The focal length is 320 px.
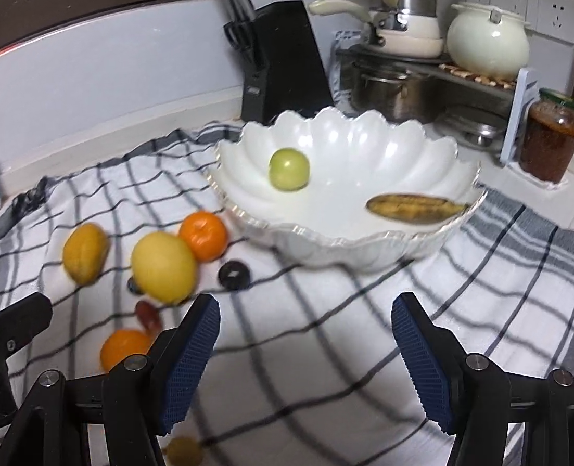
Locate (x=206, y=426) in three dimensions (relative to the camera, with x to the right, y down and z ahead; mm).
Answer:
(-53, 126, 177)

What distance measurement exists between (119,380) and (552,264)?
0.375 metres

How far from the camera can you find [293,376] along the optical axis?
207 millimetres

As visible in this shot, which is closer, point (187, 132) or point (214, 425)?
point (214, 425)

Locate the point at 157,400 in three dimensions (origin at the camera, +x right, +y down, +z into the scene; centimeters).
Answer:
(-3.2, 4.1, 6.6)

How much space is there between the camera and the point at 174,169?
44.2 cm

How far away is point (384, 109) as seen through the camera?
0.568m

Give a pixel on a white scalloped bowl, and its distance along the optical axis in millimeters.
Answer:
(353, 254), 226 millimeters

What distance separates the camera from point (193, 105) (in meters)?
0.553

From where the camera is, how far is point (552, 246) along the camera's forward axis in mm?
282

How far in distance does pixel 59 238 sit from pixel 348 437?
36.5cm

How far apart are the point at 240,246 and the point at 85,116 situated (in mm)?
406

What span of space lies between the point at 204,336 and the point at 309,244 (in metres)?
0.136

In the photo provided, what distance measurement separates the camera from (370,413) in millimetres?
180

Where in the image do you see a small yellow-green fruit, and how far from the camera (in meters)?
(185, 452), 0.149 meters

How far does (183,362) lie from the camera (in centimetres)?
8.1

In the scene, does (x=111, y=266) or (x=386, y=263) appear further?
(x=111, y=266)

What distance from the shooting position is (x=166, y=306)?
256mm

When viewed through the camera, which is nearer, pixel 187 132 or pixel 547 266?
pixel 547 266
